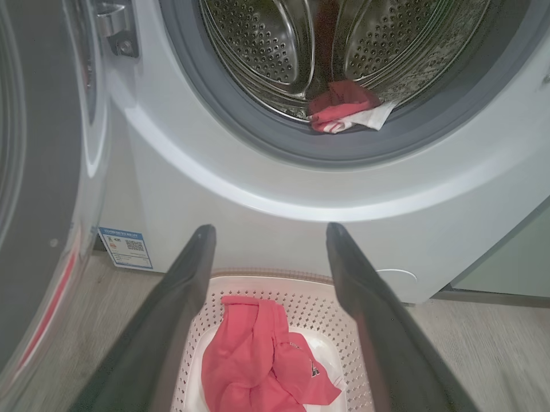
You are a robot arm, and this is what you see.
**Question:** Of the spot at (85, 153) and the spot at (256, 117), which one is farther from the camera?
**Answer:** The spot at (256, 117)

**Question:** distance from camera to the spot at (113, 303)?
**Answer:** 52.6 cm

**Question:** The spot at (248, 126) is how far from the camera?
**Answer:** 33.3 cm

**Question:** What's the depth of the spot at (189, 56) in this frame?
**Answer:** 28.1 cm

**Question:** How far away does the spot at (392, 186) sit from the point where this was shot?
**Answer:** 37.4 cm

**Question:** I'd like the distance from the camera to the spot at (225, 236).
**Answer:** 44.3 cm

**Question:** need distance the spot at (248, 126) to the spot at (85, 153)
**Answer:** 21.4 cm

